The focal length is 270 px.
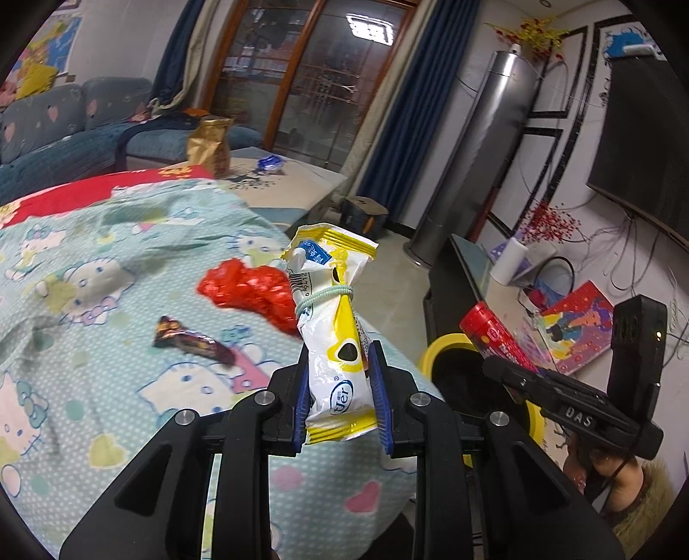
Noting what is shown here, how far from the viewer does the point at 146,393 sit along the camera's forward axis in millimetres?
151

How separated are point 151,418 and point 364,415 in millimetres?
163

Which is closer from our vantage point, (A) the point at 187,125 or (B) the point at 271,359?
(B) the point at 271,359

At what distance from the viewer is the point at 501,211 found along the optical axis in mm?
1573

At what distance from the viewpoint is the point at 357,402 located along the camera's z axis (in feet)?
0.310

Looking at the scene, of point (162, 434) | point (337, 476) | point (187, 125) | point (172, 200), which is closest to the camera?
point (162, 434)

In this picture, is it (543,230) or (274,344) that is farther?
(543,230)

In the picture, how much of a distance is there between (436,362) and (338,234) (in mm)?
370

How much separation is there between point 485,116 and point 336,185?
1.149 meters

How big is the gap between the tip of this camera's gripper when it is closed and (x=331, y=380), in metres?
0.036

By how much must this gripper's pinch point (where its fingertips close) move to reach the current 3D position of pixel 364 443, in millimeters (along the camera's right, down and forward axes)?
(17, 94, 53)

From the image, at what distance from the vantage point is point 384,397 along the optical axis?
81mm

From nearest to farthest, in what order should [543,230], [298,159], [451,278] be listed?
1. [543,230]
2. [451,278]
3. [298,159]

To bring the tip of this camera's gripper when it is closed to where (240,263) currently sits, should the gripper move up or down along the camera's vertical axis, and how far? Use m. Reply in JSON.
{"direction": "up", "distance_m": 0.056}

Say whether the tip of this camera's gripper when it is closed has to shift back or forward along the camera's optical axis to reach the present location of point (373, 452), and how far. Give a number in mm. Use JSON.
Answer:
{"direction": "forward", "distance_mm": 48}

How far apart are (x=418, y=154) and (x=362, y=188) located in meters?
0.528

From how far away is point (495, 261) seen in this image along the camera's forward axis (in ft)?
3.812

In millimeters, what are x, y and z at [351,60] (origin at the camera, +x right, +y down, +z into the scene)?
(80, -1991, 1753)

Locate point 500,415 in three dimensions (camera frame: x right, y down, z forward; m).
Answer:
(0.051, 0.042, 0.066)

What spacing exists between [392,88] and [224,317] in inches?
79.90

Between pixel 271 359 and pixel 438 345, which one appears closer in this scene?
pixel 271 359

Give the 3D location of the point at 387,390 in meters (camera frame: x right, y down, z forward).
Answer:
(0.015, 0.037, 0.085)

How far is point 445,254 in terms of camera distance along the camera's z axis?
4.282ft

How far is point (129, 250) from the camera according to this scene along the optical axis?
0.228 metres

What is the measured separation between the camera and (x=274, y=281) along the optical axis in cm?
25.3

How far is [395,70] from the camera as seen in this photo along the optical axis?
4.785ft

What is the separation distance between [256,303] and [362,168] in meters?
1.945
